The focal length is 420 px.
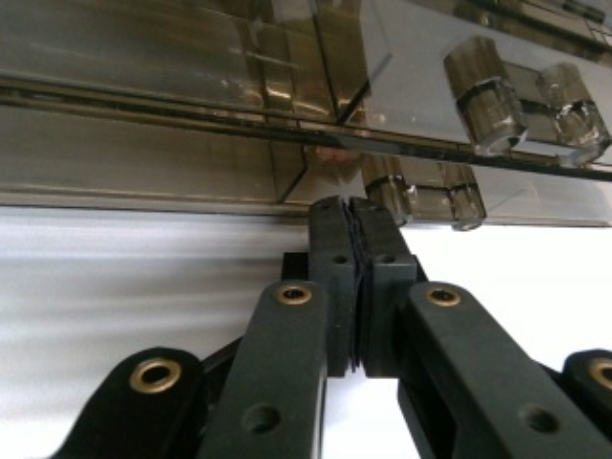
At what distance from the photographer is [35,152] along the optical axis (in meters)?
0.075

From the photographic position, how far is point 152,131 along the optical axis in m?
0.074

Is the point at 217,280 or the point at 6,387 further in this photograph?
the point at 217,280

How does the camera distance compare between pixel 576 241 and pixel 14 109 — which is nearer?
pixel 14 109

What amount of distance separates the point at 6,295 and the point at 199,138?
4.7 cm

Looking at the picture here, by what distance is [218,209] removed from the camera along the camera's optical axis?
4.10 inches

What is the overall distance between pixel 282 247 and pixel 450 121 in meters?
0.048

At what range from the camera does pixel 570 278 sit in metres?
0.147

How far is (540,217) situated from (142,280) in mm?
131

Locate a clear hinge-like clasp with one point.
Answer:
(425, 192)

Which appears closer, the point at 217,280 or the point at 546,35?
the point at 546,35

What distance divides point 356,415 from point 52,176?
8.3 cm

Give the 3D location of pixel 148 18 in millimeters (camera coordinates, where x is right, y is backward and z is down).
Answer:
(-21, -55, -28)

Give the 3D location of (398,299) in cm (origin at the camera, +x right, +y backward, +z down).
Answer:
(1.7, -7.6, 1.3)

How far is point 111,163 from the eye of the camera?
0.269ft

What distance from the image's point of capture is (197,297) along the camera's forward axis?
0.092 metres

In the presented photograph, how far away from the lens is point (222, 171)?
9.0cm

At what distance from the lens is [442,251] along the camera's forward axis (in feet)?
0.416
